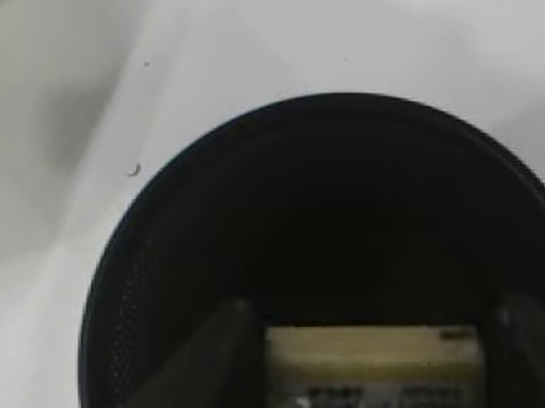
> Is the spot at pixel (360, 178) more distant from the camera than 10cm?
Yes
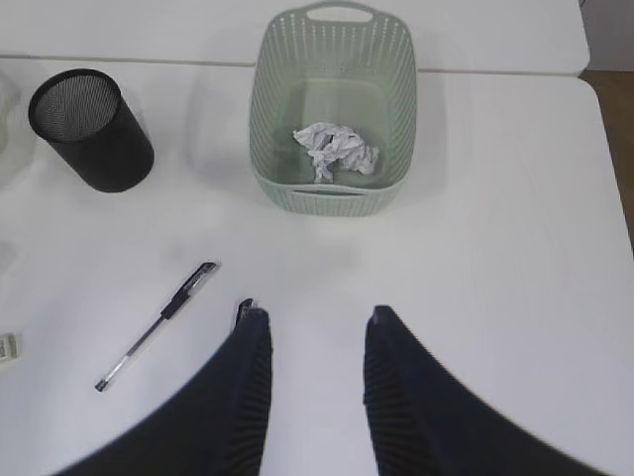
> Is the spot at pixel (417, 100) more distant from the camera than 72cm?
No
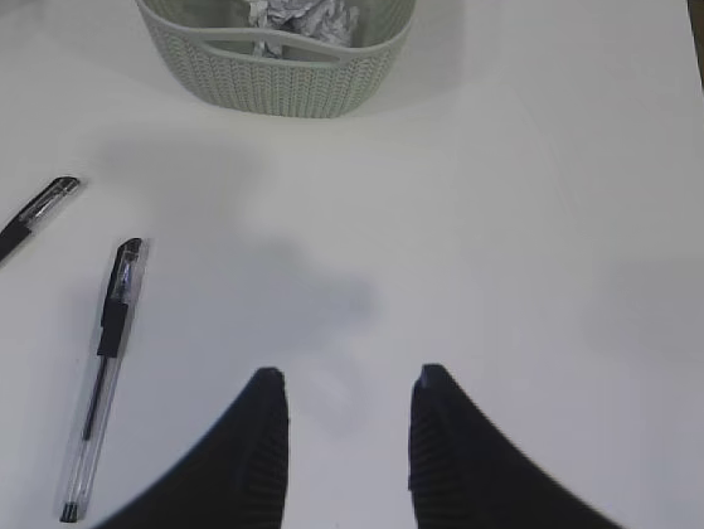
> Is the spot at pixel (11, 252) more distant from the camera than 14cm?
Yes
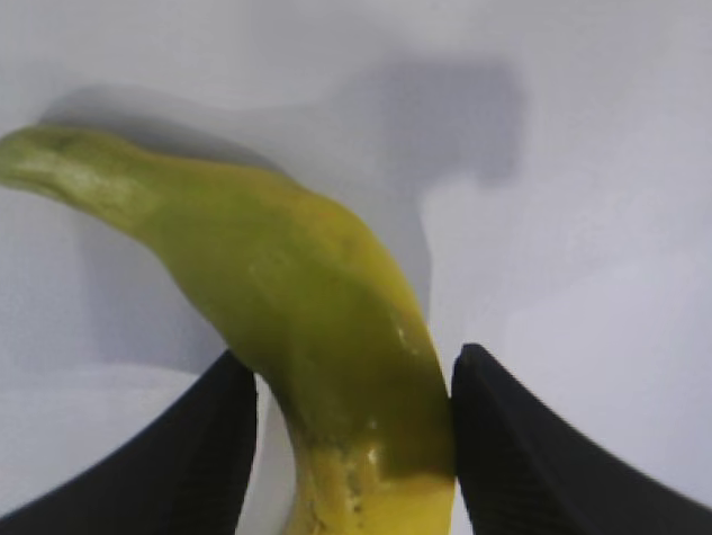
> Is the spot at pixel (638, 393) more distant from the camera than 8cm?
Yes
